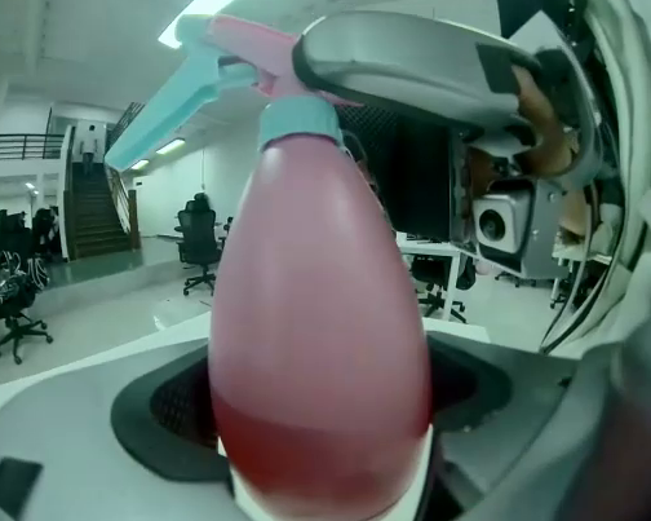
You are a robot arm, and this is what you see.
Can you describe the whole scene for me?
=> A spray bottle with some liquid in it stands up close in front of the camera, with gripper hardware and a small camera module beside it. Behind it is a bright, white-walled office-like room with desks, wheeled chairs and a staircase. Long ceiling lights shine overhead.
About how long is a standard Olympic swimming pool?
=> 50 metres
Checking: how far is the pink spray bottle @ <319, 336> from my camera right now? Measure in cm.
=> 4.6 cm
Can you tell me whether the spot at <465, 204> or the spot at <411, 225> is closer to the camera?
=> the spot at <465, 204>
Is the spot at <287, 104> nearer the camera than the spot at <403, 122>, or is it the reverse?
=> the spot at <287, 104>
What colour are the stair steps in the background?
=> The steps look dark, almost black.
